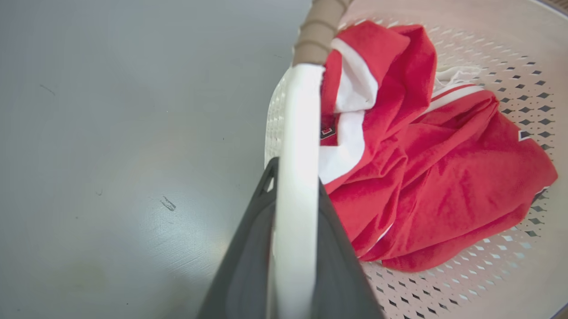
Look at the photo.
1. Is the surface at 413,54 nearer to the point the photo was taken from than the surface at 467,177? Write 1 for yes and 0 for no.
1
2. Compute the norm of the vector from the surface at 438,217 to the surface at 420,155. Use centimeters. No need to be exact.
5
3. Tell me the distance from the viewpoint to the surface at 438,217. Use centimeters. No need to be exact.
18
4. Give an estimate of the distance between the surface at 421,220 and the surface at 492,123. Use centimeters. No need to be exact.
12
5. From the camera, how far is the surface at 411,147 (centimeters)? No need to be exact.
19
